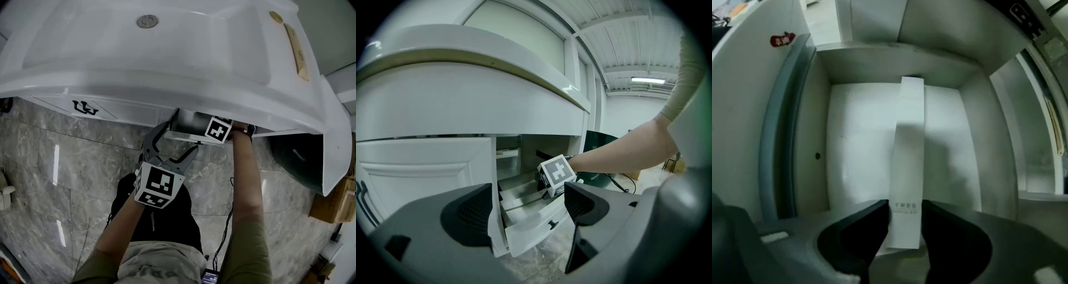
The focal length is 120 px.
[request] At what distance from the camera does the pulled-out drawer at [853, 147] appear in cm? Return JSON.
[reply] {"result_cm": 14.4}
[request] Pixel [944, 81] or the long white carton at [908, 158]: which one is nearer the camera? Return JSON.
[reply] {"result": "long white carton at [908, 158]"}
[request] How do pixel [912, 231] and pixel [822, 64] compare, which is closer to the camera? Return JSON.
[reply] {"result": "pixel [912, 231]"}
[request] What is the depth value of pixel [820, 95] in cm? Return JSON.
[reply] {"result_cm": 13.1}
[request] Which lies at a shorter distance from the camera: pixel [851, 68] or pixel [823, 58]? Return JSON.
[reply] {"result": "pixel [823, 58]"}
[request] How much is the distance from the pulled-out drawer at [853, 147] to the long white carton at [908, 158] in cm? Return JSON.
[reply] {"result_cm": 7.0}
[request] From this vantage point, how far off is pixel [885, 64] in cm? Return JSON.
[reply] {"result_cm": 13.6}
